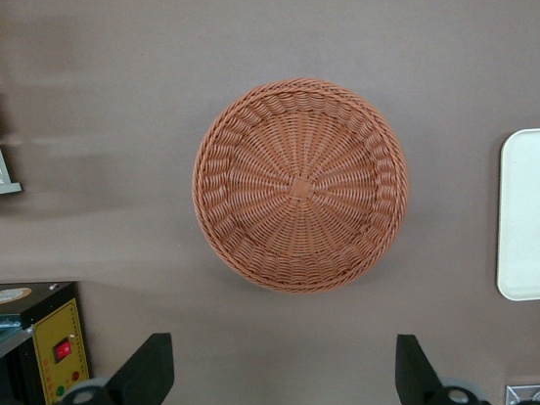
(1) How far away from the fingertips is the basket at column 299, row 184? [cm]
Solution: 40.4 cm
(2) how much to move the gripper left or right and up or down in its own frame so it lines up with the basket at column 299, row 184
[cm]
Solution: left by 0.9 cm, then up by 3.6 cm
